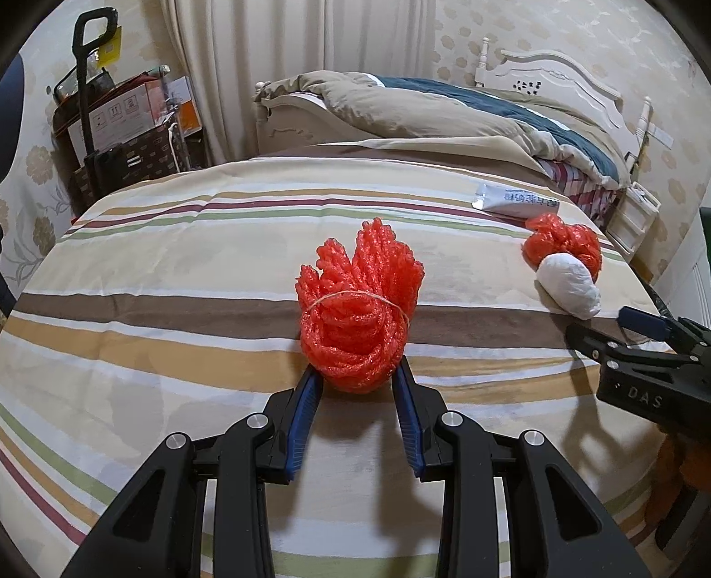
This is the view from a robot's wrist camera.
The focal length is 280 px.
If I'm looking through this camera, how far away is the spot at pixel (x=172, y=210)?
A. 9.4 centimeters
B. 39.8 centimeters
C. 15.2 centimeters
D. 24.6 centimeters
D.
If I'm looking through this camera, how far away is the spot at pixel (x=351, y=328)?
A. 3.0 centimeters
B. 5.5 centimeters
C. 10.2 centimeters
C.
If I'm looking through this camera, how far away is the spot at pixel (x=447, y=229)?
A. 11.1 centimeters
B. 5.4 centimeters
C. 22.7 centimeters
C.
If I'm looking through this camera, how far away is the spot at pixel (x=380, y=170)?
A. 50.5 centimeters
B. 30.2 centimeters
B.
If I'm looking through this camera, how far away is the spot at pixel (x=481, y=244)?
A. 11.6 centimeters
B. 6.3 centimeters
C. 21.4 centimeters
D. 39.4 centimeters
C.
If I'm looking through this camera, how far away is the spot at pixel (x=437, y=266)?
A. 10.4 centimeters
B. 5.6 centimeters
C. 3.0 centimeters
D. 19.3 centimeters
D.
